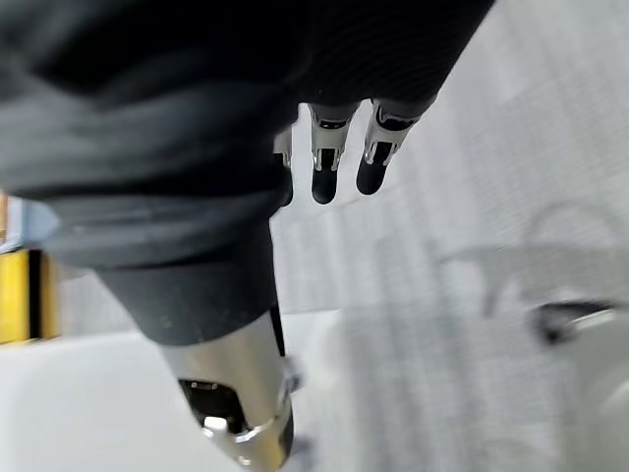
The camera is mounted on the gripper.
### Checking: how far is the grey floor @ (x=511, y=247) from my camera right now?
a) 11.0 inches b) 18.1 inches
b

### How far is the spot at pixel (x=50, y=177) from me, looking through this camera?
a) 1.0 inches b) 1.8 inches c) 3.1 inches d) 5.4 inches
b

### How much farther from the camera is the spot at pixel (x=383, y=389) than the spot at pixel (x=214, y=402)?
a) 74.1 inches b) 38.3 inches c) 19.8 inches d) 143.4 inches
c

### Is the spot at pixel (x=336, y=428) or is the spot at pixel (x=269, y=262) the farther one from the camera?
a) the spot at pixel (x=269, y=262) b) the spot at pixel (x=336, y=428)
b

